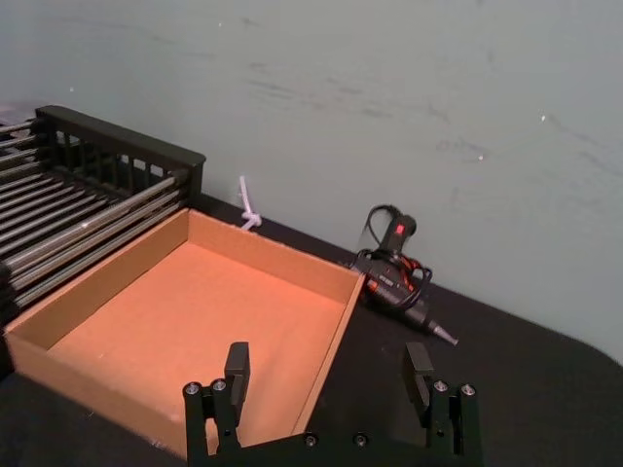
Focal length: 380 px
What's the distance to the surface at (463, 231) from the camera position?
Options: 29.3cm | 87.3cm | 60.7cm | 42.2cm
42.2cm
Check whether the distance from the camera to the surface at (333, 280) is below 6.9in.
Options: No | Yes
No
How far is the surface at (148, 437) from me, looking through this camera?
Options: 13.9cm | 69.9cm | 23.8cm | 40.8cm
23.8cm
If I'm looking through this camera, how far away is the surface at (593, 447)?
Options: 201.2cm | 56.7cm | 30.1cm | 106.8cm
30.1cm
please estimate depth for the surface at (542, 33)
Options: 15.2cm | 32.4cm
32.4cm
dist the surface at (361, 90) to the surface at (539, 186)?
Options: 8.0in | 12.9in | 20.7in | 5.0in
8.0in
